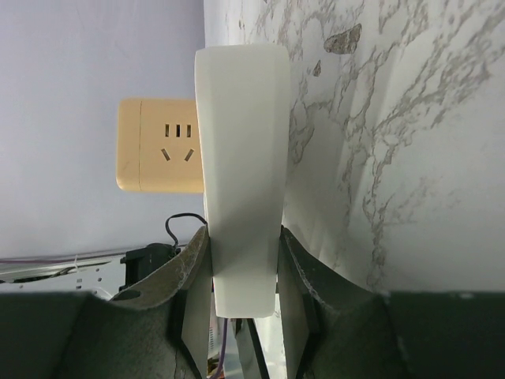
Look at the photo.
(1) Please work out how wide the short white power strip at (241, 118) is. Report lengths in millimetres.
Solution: Close to 29 millimetres.
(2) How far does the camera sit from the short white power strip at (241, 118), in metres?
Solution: Around 0.099 metres.
